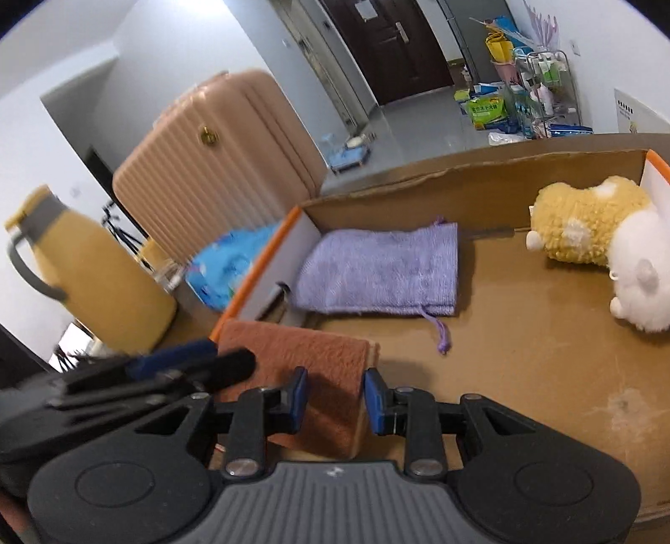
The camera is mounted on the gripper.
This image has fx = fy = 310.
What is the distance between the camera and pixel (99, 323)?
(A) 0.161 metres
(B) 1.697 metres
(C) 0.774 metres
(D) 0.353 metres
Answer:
(D)
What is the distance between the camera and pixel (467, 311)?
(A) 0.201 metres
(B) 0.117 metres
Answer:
(A)
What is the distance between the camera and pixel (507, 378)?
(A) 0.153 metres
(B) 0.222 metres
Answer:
(A)
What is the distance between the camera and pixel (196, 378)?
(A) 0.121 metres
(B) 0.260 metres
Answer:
(A)
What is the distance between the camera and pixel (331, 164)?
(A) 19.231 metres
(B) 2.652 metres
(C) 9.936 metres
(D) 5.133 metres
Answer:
(B)
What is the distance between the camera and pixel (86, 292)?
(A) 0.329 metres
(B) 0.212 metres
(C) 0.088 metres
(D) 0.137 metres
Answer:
(A)
